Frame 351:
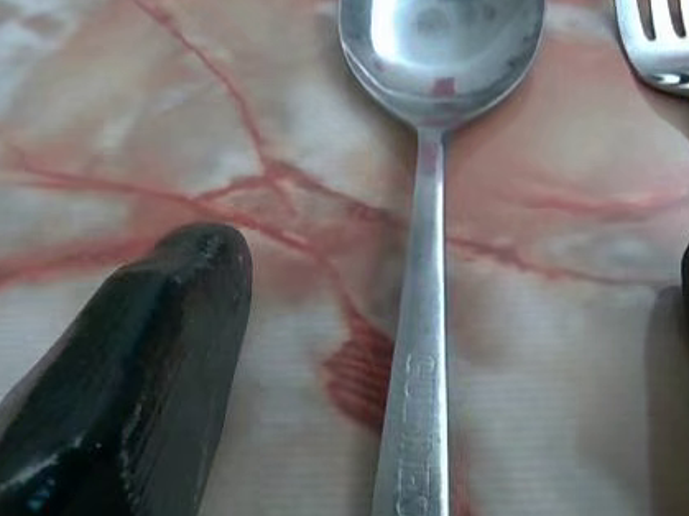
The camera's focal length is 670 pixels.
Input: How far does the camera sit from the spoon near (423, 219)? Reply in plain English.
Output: Approximately 11.0 cm.
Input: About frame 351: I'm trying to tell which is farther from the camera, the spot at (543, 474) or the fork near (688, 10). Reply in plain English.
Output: The fork near (688, 10) is the farther one.
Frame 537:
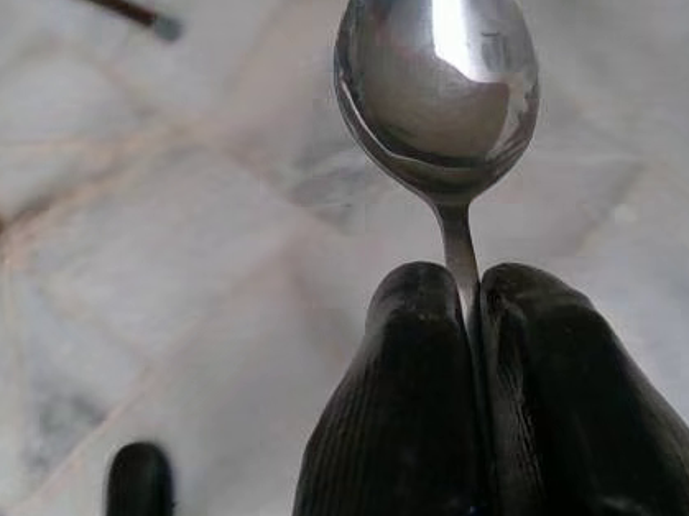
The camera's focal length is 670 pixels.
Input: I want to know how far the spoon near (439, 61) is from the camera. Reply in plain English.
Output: It's 11.4 cm away.
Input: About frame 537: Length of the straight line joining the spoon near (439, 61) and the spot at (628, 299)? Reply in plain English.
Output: 60.3 cm or so.
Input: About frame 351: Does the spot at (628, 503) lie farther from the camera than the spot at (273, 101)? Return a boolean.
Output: False
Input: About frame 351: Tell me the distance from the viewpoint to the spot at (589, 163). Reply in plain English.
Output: The camera is 11.8 cm from the spot at (589, 163).
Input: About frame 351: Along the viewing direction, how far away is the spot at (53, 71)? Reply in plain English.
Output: Close to 14.5 cm.
